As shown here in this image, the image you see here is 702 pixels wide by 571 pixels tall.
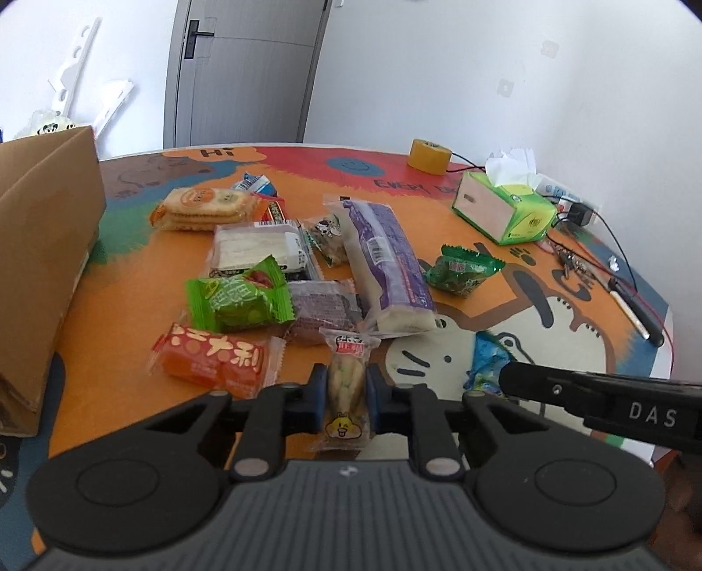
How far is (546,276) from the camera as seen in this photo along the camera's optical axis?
344 mm

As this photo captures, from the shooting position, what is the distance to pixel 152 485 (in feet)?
0.155

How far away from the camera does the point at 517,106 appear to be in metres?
0.726

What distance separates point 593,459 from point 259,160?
19.28 inches

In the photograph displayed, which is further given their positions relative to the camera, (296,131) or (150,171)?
(296,131)

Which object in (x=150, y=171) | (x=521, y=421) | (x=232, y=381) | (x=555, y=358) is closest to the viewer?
(x=521, y=421)

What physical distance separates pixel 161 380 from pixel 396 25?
1487 millimetres

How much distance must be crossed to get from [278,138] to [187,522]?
2097 mm

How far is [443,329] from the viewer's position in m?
0.229

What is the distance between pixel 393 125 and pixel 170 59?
1.232 meters

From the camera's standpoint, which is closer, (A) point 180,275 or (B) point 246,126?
(A) point 180,275

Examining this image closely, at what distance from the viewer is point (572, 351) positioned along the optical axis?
0.794ft

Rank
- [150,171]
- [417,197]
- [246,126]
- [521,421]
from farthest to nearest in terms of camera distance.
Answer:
[246,126], [417,197], [150,171], [521,421]

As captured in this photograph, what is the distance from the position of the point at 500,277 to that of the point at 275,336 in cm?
24.1

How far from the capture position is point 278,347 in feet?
0.547

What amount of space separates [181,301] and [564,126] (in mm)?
915

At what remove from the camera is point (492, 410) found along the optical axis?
0.086 meters

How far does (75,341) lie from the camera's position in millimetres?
147

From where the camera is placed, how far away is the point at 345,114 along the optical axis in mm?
1454

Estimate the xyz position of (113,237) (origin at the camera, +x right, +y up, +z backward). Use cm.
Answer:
(-20.7, 5.1, -23.2)

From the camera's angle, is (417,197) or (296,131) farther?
(296,131)

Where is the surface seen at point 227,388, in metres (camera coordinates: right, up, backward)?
(-0.057, -0.044, -0.143)

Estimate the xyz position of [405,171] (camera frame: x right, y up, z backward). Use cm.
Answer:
(10.0, 21.3, -53.4)
